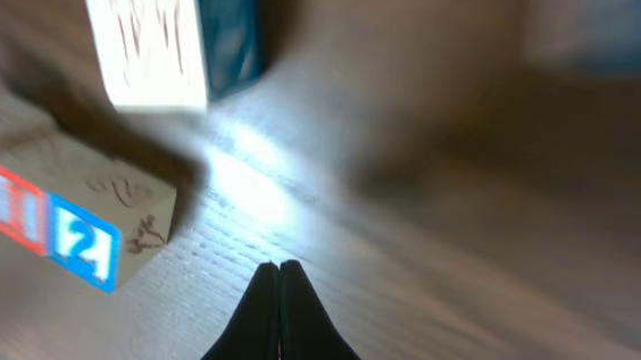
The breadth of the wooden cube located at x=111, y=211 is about forty-one millimetres.
